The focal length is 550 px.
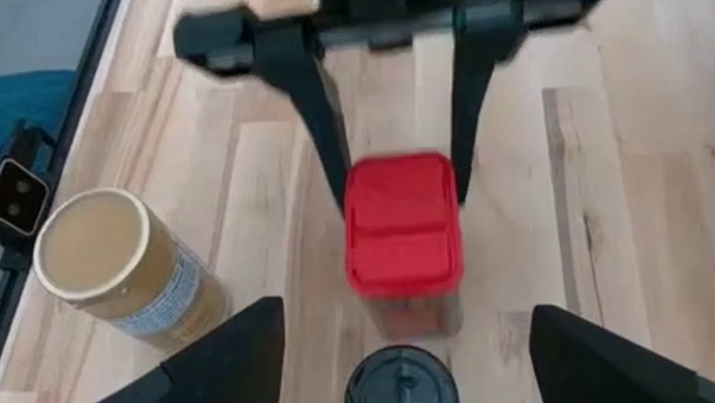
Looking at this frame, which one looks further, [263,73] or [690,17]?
[690,17]

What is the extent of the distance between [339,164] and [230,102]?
0.217 metres

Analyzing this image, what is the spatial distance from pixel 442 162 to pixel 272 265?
16.4cm

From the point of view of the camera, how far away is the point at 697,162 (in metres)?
0.350

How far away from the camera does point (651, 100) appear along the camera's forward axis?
0.378 m

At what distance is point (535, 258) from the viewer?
1.099ft

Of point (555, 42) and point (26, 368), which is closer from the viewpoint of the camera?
point (26, 368)

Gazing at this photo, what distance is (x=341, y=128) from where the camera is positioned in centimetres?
25.5

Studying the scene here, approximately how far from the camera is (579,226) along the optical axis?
0.341m

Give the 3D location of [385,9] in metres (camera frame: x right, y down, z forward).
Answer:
(0.012, -0.080, 0.232)

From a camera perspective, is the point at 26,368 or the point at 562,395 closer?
the point at 562,395

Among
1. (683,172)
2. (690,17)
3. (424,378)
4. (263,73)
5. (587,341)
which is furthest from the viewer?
(690,17)

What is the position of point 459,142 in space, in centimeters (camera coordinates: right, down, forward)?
(4.5, -2.5, 24.0)

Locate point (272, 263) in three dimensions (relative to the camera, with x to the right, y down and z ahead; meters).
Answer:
(-0.056, 0.042, 0.361)

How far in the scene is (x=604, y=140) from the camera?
0.368 metres

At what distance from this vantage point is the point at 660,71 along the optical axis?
15.28 inches

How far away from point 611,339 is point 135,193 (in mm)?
381

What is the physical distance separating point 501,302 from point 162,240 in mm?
196

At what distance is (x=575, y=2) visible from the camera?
0.214 meters

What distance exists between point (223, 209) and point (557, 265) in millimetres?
226

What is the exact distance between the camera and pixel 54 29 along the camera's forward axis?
1.639 metres

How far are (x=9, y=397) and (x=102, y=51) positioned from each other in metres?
0.294

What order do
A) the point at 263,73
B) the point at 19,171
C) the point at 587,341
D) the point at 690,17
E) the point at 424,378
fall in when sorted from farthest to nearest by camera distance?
the point at 690,17, the point at 19,171, the point at 263,73, the point at 424,378, the point at 587,341
